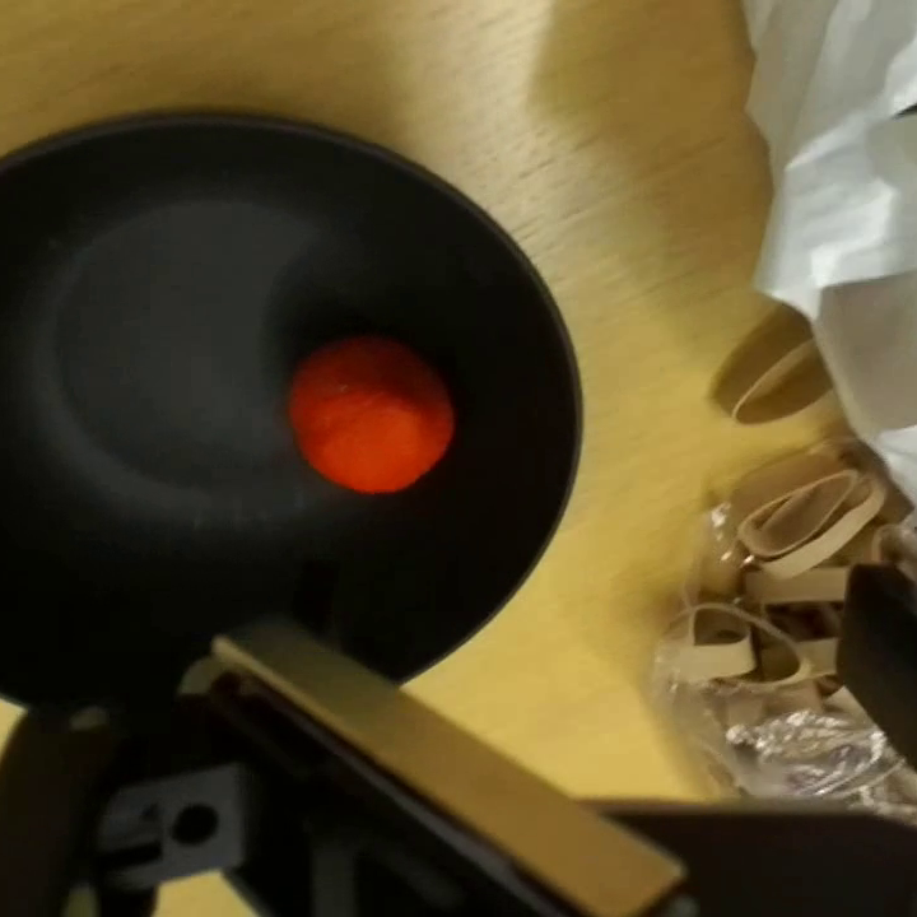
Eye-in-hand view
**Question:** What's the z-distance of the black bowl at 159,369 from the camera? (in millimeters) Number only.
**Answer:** 263

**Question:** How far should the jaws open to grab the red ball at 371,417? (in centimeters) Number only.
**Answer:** 4.3

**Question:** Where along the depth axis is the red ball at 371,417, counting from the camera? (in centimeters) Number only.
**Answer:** 23.9

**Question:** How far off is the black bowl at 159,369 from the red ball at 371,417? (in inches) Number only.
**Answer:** 2.6

